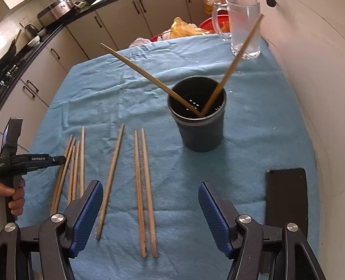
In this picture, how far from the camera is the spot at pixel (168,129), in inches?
13.3
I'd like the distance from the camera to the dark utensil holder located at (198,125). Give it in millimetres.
224
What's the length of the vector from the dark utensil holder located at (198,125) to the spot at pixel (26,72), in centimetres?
127.8
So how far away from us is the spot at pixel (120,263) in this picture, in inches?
8.9
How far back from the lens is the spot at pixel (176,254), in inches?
8.8
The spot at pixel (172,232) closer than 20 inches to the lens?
Yep
